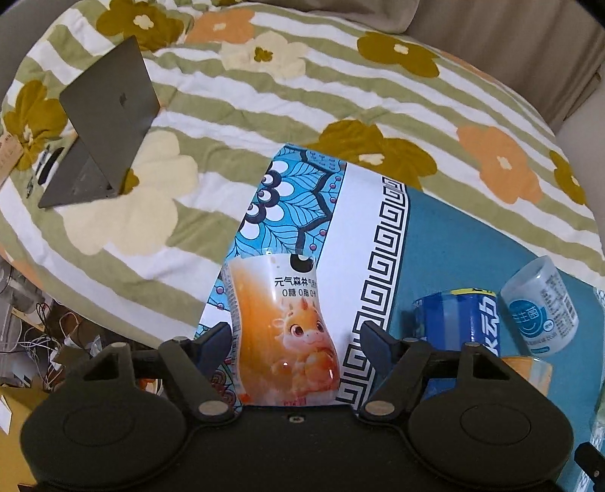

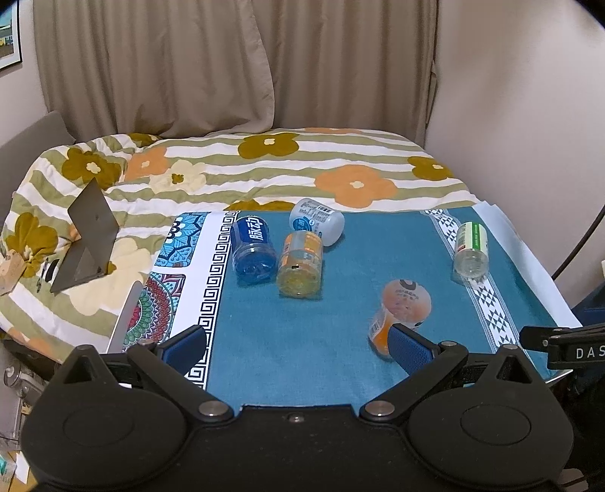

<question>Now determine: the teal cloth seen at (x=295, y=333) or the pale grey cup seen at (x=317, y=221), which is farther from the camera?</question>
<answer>The pale grey cup.</answer>
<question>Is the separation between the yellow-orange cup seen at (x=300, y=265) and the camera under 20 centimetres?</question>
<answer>No.</answer>
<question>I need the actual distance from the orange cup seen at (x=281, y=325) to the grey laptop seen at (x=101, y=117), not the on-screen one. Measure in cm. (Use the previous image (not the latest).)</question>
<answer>Roughly 43.6 centimetres.</answer>
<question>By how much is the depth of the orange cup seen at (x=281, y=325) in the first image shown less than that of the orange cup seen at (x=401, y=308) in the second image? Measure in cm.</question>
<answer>14.5 centimetres.</answer>
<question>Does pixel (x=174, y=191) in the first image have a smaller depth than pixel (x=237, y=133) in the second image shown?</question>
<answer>Yes.</answer>
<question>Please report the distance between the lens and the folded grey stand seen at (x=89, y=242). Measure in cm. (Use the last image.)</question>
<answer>Roughly 58.7 centimetres.</answer>
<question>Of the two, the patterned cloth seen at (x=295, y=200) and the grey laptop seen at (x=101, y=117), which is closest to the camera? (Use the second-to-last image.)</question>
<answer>The patterned cloth.</answer>
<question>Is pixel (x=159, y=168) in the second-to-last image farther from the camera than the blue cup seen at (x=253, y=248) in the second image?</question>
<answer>Yes.</answer>
